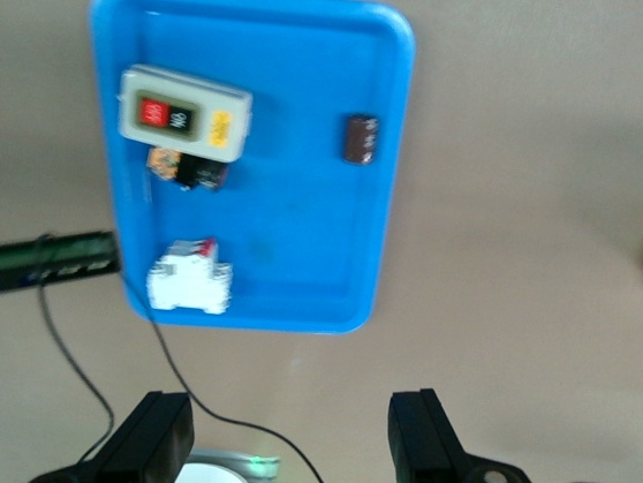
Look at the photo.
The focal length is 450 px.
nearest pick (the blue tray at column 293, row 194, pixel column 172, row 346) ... The blue tray at column 293, row 194.
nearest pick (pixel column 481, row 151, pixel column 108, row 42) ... Pixel column 108, row 42.
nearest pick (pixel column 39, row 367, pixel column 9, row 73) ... Pixel column 9, row 73.
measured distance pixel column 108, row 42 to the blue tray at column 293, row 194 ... 207 mm.
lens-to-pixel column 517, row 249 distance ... 492 mm.
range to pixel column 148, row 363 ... 558 mm.
